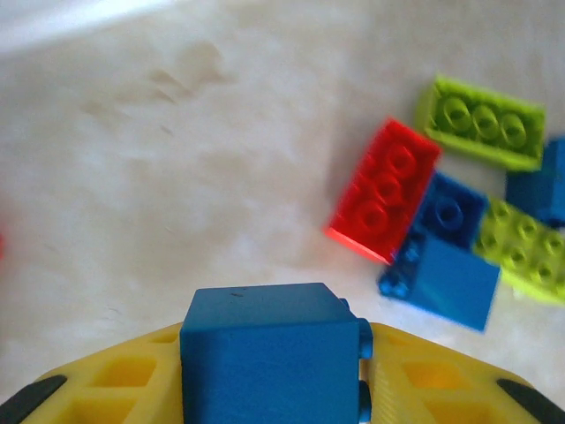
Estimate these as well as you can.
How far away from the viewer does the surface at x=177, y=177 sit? 6.9 inches
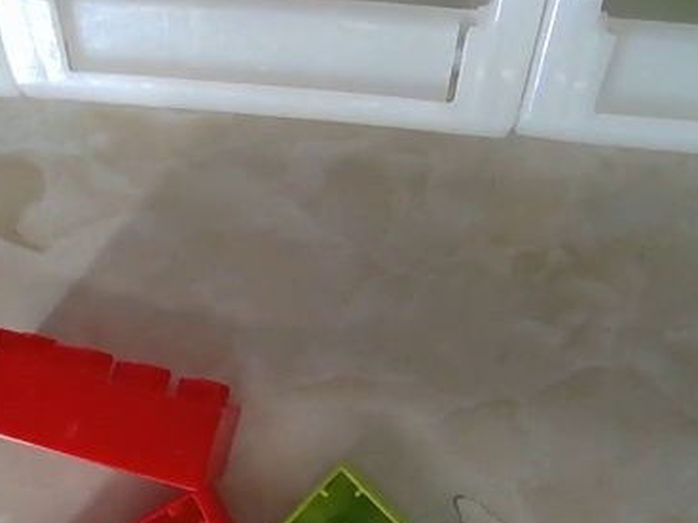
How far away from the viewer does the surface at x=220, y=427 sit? 6.7 inches
